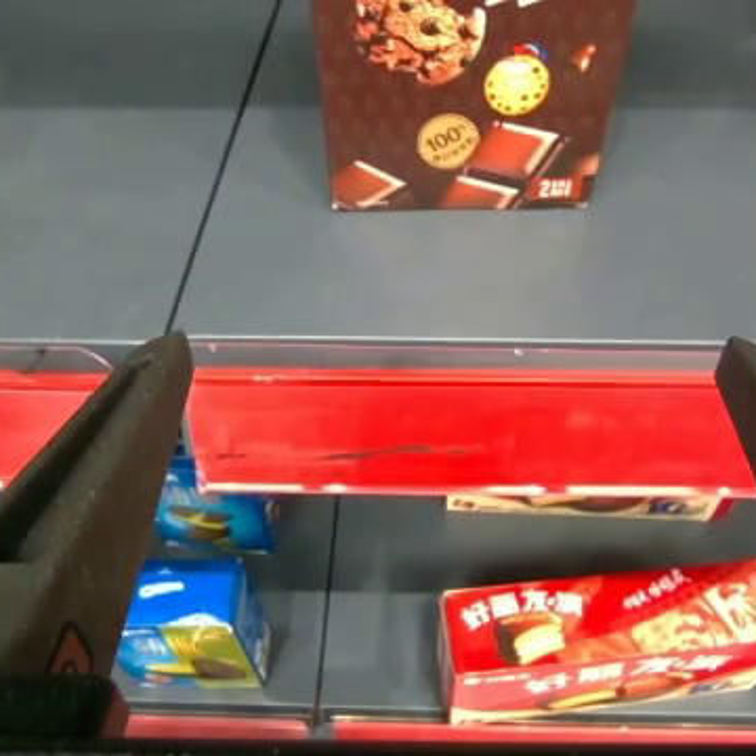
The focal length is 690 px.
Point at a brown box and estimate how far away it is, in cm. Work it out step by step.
Pixel: (467, 82)
Edge pixels: (324, 105), (612, 105)
Apparent size = 612 − 324 = 288 px
Real size ≈ 8.6 cm
Distance = focal length × real size / apparent size = 690 × 8.6 / 288 = 20.6 cm
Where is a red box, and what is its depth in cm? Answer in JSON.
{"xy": [561, 647], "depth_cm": 42.5}
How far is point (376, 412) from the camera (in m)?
0.195
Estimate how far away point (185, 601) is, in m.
0.429
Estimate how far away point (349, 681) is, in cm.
51.9
